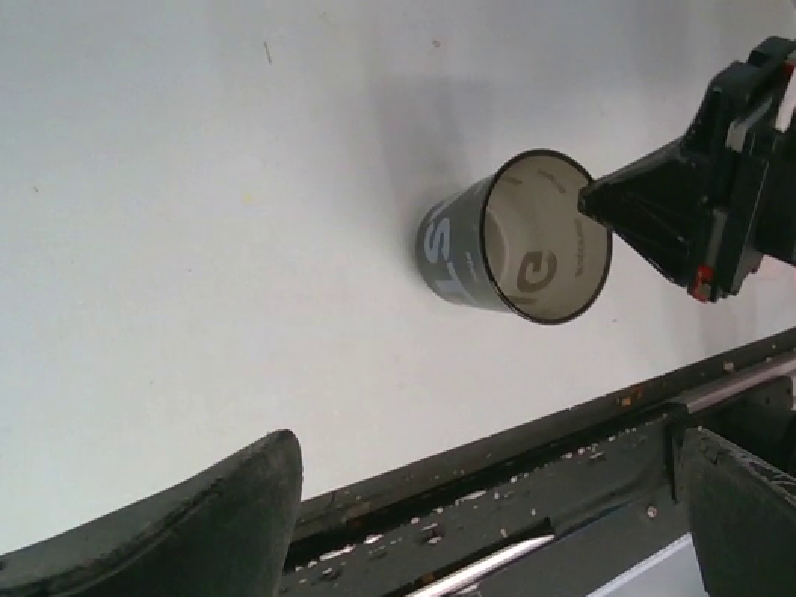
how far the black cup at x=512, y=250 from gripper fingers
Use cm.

approximately 27 cm

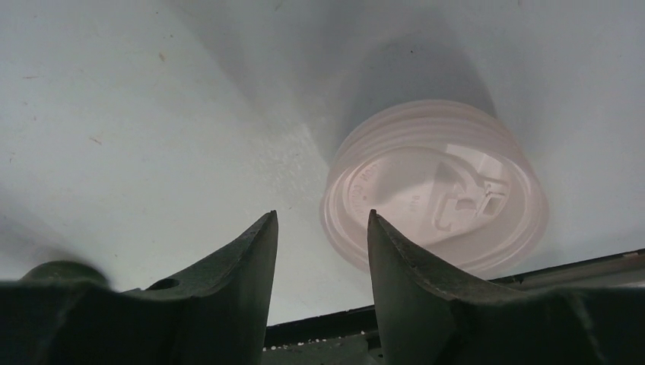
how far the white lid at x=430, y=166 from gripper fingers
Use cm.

approximately 6 cm

